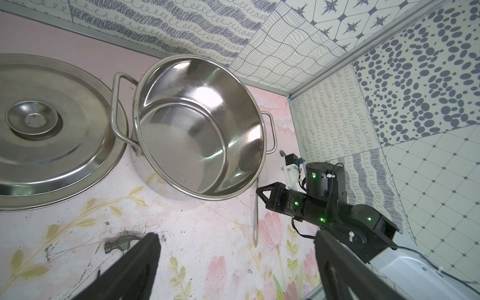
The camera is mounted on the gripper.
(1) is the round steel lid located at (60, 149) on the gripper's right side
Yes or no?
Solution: No.
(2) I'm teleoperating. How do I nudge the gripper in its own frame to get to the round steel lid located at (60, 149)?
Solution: 31.2 cm left, 5.1 cm down, 20.1 cm forward.
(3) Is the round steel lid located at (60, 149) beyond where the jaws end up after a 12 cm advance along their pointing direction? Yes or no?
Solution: Yes.
